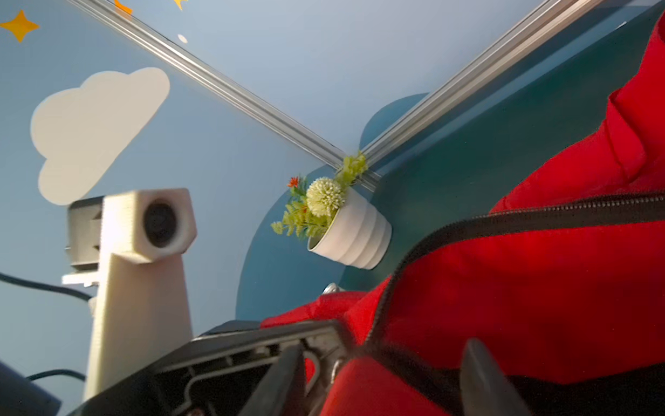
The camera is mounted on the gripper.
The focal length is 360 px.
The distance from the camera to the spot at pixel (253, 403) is 0.08m.
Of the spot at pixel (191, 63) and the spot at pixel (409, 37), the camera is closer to the spot at pixel (409, 37).
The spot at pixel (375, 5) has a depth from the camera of 0.48m.
